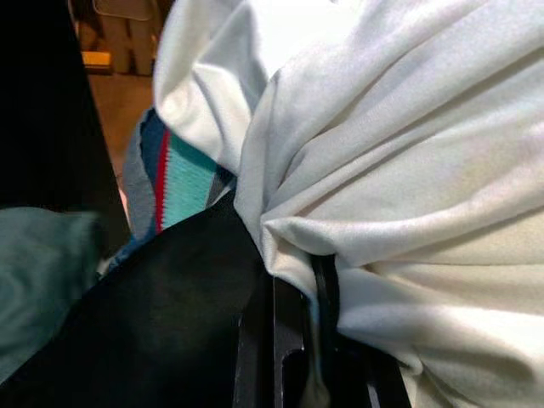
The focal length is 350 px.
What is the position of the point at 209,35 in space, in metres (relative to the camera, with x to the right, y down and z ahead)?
(-0.025, -0.066, 0.136)

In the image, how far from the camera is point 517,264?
0.063 meters

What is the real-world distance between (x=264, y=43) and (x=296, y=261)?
3.02 inches

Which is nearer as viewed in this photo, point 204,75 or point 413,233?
point 413,233

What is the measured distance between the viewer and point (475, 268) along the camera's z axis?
6.5cm

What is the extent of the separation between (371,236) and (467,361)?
0.091ft

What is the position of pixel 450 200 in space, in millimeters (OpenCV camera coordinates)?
(33, 0, 63)

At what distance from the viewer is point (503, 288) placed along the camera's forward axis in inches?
2.47

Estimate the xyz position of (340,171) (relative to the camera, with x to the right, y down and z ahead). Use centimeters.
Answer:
(1.5, -0.6, 7.4)

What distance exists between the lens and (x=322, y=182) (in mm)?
76

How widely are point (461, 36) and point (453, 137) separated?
0.018m

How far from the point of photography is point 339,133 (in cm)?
7.5

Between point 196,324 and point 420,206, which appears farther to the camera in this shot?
point 196,324

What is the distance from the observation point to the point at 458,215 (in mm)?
60

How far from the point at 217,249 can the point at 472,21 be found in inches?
3.28

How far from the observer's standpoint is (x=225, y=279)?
0.100 m

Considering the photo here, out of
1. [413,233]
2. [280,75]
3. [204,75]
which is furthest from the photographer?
[204,75]

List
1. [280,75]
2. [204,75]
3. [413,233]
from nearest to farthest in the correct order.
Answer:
[413,233] < [280,75] < [204,75]

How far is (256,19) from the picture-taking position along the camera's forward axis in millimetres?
117

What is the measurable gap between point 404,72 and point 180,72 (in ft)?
0.320

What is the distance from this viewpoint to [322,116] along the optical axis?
78 mm

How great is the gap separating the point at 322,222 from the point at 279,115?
0.105 ft
